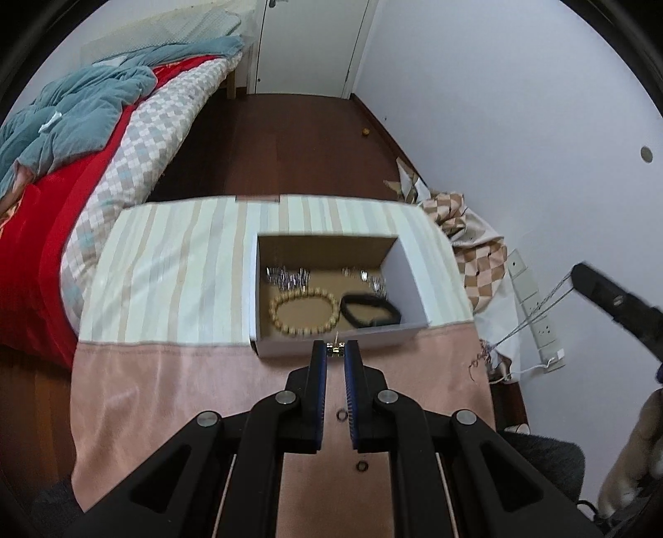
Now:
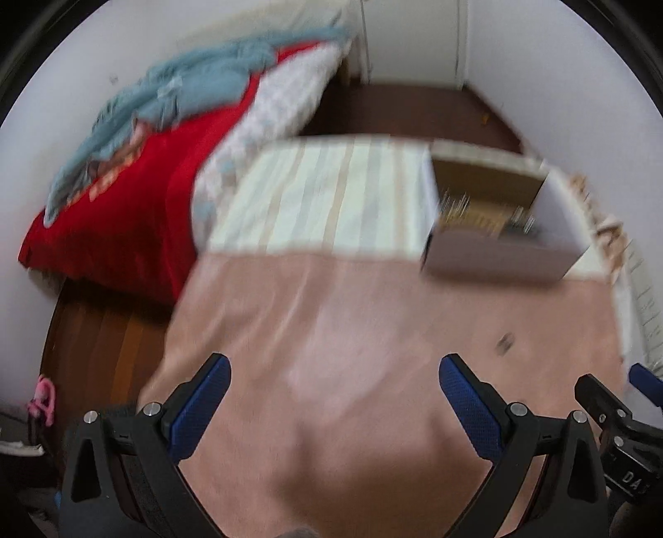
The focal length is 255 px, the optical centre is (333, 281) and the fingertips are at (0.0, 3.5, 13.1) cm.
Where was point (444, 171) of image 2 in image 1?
[276, 247]
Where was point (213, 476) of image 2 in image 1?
out of view
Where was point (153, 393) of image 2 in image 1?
[79, 481]
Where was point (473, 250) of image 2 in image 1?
[297, 348]
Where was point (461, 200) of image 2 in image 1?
[299, 274]
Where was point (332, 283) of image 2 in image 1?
[181, 376]
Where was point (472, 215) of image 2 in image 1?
[308, 292]
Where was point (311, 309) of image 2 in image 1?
[168, 403]
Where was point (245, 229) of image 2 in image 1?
[106, 319]
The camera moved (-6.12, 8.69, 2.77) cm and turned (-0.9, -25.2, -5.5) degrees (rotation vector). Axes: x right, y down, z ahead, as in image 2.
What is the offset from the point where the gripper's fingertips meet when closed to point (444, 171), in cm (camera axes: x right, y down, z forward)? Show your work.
In image 1: (276, 247)
Lens distortion: too large to triangulate
Depth by eye ≈ 25.2 cm
Right of the camera ≈ 12.7 cm
Down from the camera ≈ -12.6 cm
Offset = (right, down, depth) - fingertips = (12.7, -12.6, 25.2) - (0.0, 3.5, 13.1) = (12.7, -16.1, 12.1) cm
Between the fingers? no
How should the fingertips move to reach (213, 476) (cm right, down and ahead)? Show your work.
In image 1: out of view, so can't triangulate
Depth by eye ≈ 16.2 cm
Right of the camera ≈ -11.0 cm
Down from the camera ≈ 17.9 cm
Offset = (right, down, depth) - fingertips = (-11.0, 17.9, 16.2) - (0.0, 3.5, 13.1) = (-11.0, 14.4, 3.1) cm
Between the fingers? no
